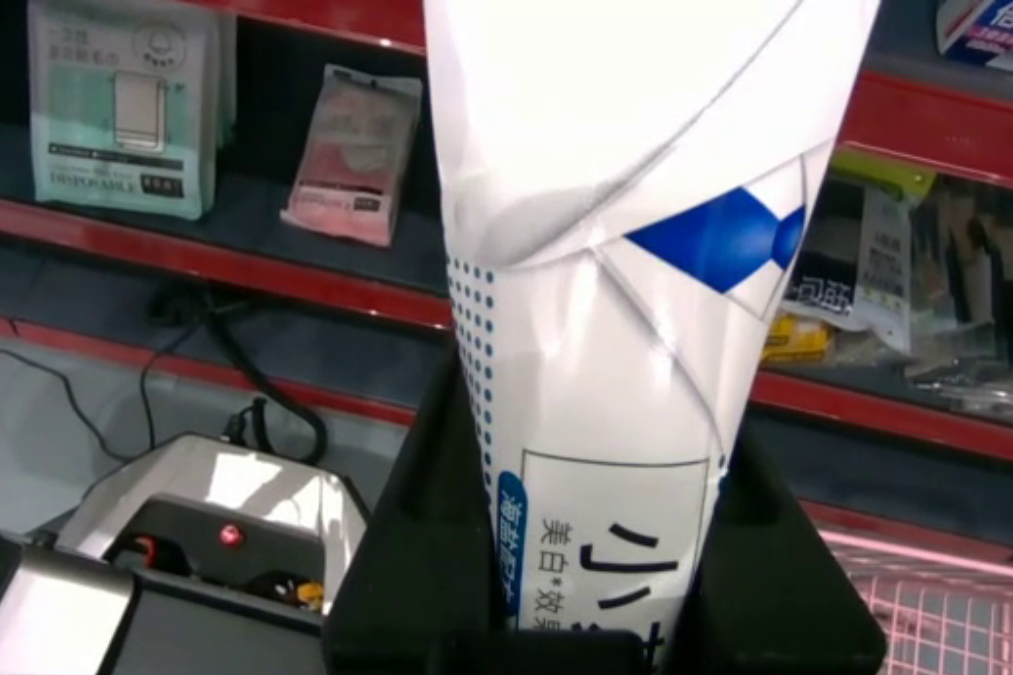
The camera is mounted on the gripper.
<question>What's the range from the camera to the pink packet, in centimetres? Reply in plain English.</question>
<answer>About 71.0 cm.</answer>
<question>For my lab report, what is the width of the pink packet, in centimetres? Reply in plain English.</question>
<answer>I'd say 11.4 cm.</answer>
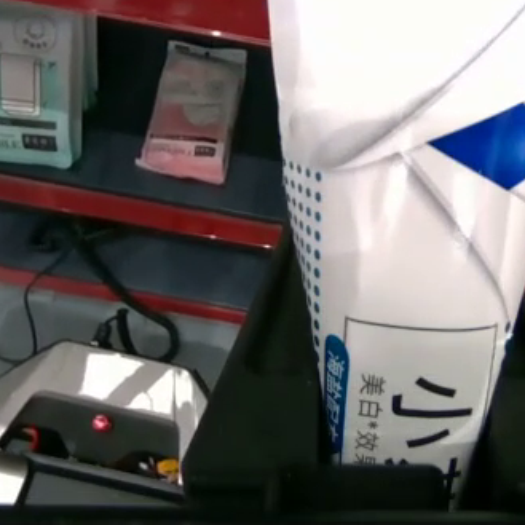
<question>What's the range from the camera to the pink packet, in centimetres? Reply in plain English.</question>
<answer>About 72.5 cm.</answer>
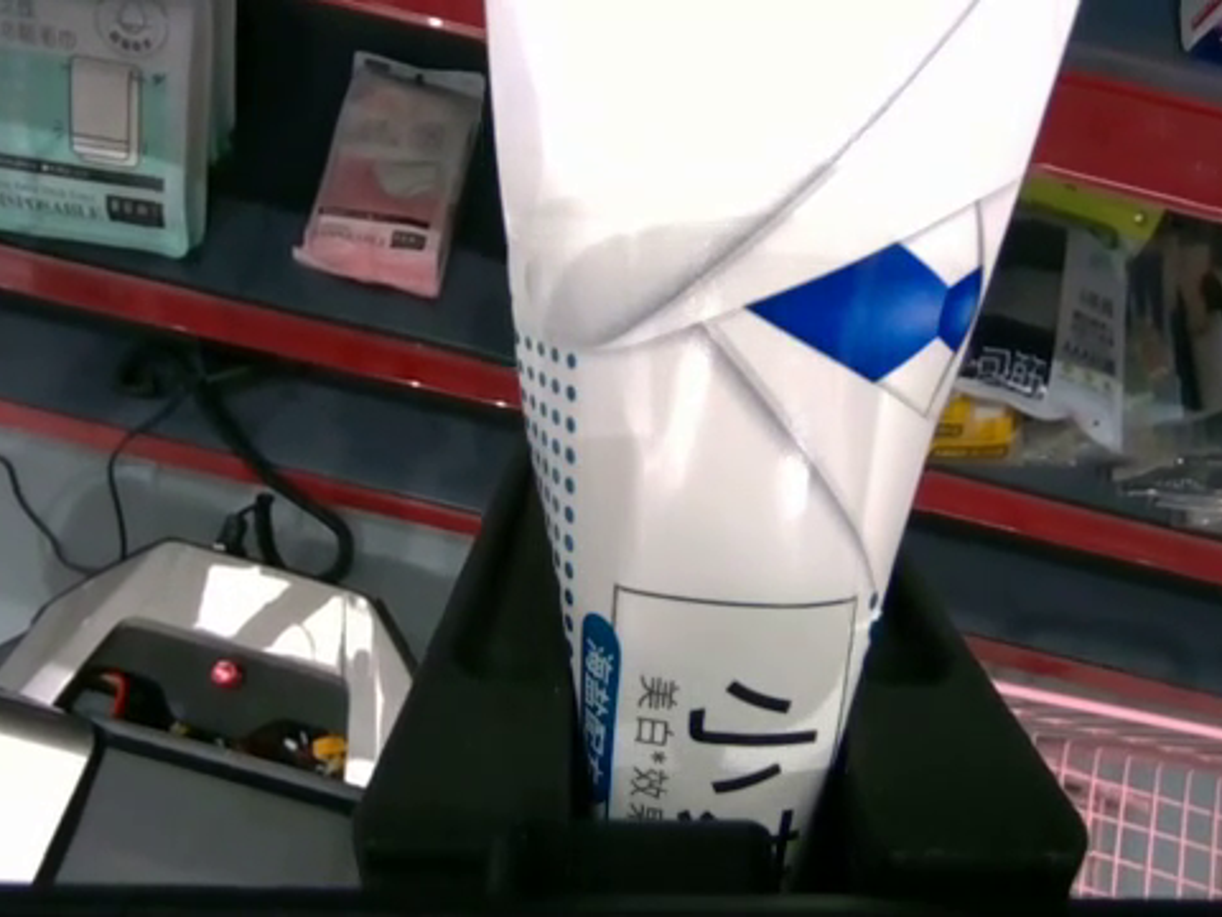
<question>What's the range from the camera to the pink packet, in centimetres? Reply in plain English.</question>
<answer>About 72.6 cm.</answer>
